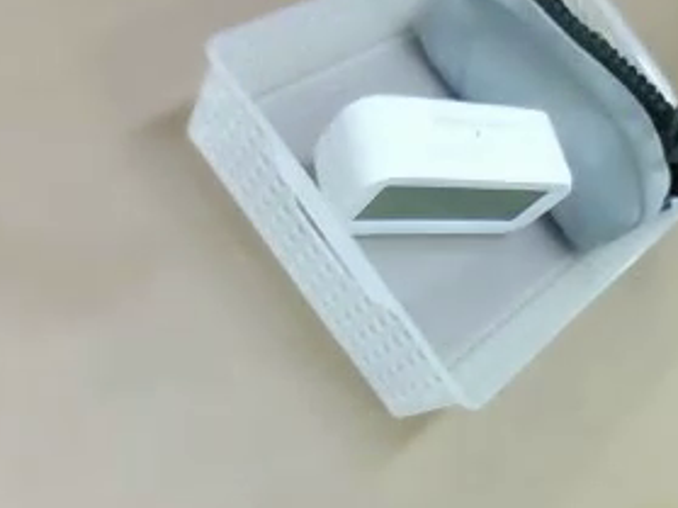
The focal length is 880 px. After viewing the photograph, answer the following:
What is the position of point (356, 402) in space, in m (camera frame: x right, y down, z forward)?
(0.008, 0.077, 0.454)

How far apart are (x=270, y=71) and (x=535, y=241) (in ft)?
0.654

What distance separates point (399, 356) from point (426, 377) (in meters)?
0.019

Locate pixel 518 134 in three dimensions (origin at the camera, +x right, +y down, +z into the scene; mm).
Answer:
(98, -67, 479)

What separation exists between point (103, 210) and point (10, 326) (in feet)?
0.253

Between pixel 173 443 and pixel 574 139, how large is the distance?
0.962 ft

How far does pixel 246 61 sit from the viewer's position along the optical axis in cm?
44.2

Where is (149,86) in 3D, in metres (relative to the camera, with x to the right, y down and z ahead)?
(-0.104, -0.092, 0.473)

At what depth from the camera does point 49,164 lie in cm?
43.0

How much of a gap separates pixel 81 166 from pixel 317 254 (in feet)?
0.424

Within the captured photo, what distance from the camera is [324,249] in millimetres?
417

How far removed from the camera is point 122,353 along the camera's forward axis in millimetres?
410

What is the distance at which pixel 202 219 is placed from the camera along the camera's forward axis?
17.96 inches

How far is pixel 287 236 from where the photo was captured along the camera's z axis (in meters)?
0.440

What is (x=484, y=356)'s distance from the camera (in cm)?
43.6

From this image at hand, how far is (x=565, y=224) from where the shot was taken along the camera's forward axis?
544 mm

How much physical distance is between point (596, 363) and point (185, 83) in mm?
302

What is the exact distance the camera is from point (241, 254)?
1.503ft
